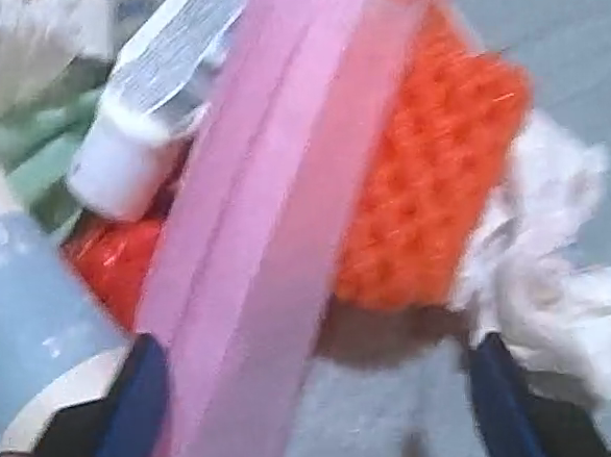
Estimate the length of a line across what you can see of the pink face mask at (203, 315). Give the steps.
Physical size ≈ 4.0 cm
Edge pixels: (142, 298), (314, 348)
Apparent size = √((314 - 142)² + (348 - 298)²) = 179 px
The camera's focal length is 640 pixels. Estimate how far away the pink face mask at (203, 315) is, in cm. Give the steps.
Depth = focal length × physical size / apparent size = 640 × 4.0 / 179 = 14.3 cm
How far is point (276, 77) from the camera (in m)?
0.14
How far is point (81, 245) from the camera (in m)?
0.19
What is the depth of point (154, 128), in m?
0.17
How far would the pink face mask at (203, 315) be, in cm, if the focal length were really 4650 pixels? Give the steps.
Depth = focal length × physical size / apparent size = 4650 × 4.0 / 179 = 103.9 cm
